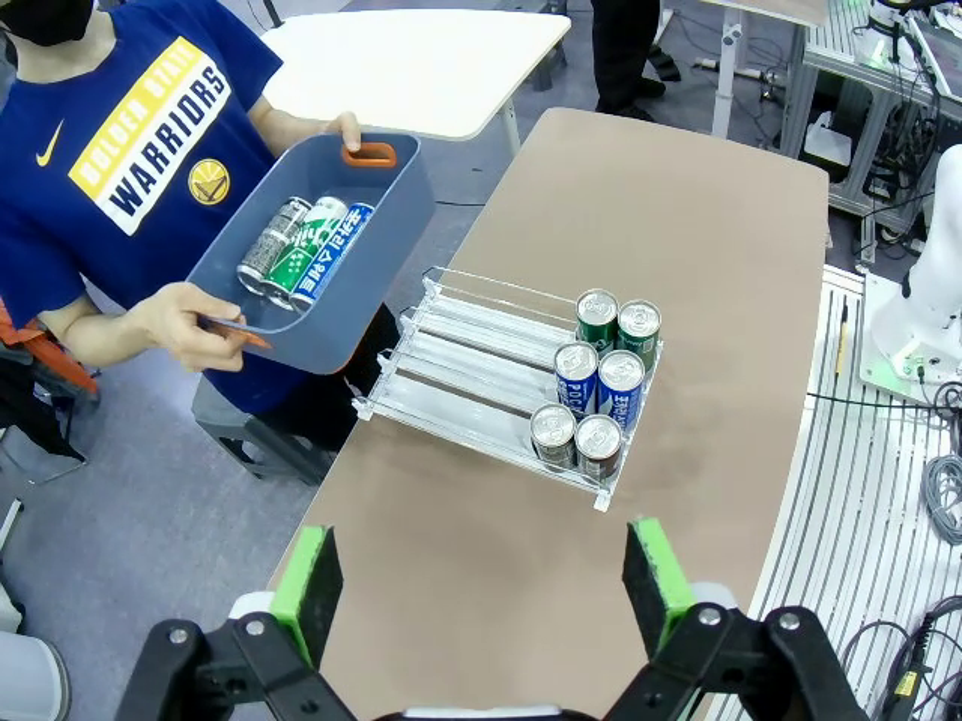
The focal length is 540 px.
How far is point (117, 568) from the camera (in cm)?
165.3
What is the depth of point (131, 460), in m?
1.88
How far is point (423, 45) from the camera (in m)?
1.31
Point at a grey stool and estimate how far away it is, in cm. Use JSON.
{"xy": [292, 457], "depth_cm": 154.7}
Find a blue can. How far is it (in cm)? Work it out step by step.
Pixel: (576, 359)
Edges: (556, 377), (597, 377)
Size in the image = 597 - 556 = 41 px
Actual size ≈ 4.5 cm
Depth = focal length · actual size / size in the image = 540 · 4.5 / 41 = 59.3 cm
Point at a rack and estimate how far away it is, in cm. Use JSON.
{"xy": [469, 371], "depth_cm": 77.7}
